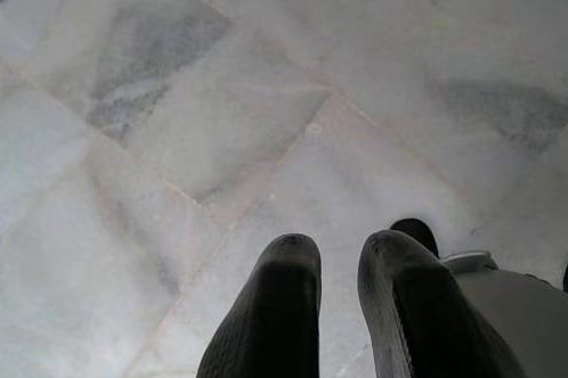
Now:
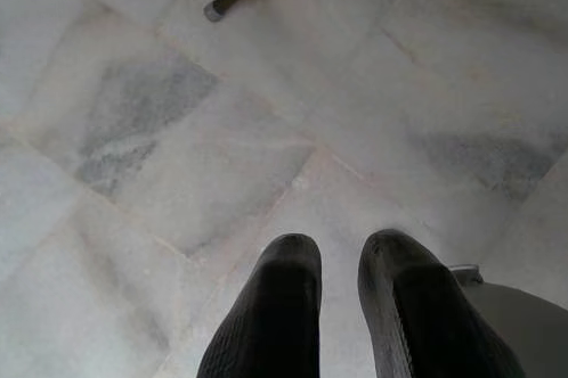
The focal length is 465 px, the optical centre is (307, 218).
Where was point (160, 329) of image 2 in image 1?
[170, 274]
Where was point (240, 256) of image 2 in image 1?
[250, 203]
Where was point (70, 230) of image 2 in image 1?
[81, 174]
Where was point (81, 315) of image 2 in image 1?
[93, 259]
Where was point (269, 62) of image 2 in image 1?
[284, 4]
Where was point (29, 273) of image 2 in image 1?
[41, 216]
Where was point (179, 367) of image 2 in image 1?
[189, 311]
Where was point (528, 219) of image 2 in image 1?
[546, 170]
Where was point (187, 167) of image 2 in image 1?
[199, 112]
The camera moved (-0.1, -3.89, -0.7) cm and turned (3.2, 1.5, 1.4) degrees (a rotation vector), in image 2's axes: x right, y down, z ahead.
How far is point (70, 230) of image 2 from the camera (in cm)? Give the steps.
In image 1: (81, 174)
Lens distortion: small
Corrected for the turn = (81, 174) rotated by (-3.2, -1.5, -1.4) degrees = (66, 205)
Disparity in y = 205 − 230 = -25 px
Pixels from centre = 205 − 218 = -13 px
Depth = (focal length × move down − pixels from centre × move ahead) ÷ disparity = (465 × (-3.89) − (-13) × (-0.7)) ÷ (-25) = (-1808.85 − 9.1) ÷ (-25) = -1817.95 ÷ (-25) = 72.7 cm
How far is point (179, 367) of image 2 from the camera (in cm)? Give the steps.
In image 1: (189, 311)
Lens distortion: small
Corrected for the turn = (189, 311) rotated by (-3.2, -1.5, -1.4) degrees = (177, 342)
Disparity in y = 342 − 367 = -25 px
Pixels from centre = 342 − 218 = 124 px
Depth = (focal length × move down − pixels from centre × move ahead) ÷ disparity = (465 × (-3.89) − 124 × (-0.7)) ÷ (-25) = (-1808.85 − (-86.8)) ÷ (-25) = -1722.05 ÷ (-25) = 68.9 cm
